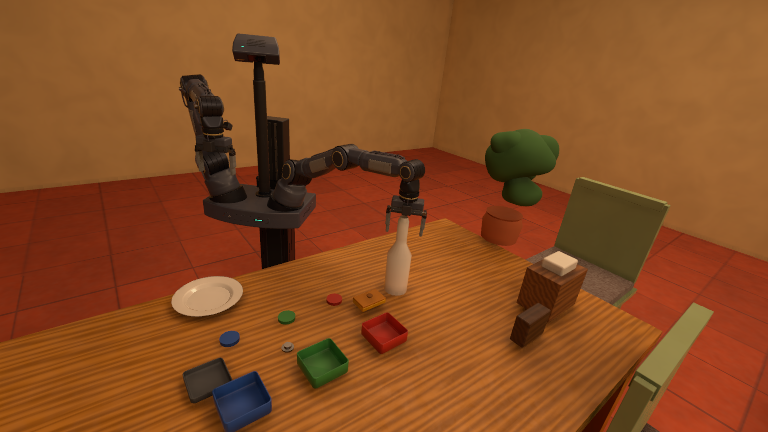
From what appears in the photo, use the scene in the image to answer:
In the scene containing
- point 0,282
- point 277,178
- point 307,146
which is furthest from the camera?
point 307,146

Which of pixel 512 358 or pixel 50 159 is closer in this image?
pixel 512 358

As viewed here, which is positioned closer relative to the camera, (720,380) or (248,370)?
(248,370)

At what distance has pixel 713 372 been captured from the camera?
219.9cm

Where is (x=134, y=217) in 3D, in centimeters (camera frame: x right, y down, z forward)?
(-234.5, 1.4, 335.2)

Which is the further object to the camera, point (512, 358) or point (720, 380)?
point (720, 380)

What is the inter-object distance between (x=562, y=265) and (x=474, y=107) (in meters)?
5.444

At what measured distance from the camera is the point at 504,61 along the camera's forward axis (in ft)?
18.332

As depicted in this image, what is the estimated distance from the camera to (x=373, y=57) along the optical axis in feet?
18.281

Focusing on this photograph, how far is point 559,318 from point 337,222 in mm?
2609

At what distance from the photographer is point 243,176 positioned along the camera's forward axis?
15.183 feet

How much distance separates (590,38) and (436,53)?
98.82 inches

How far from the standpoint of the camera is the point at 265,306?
122.0cm

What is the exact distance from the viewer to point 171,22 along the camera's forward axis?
3.887m

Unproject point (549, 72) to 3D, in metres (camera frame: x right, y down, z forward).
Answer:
(2.358, -2.044, 5.079)

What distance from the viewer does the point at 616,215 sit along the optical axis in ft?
6.896

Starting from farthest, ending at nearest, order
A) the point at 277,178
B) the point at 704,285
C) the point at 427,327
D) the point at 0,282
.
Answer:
the point at 704,285
the point at 0,282
the point at 277,178
the point at 427,327

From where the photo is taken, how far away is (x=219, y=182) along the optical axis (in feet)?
5.276

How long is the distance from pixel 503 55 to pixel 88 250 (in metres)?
5.748

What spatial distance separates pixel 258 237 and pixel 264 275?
1953 mm

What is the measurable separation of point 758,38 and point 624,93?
46.32 inches

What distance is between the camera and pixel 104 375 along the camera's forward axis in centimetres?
92.3

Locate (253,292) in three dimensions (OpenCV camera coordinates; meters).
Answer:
(-0.470, 0.275, 1.283)
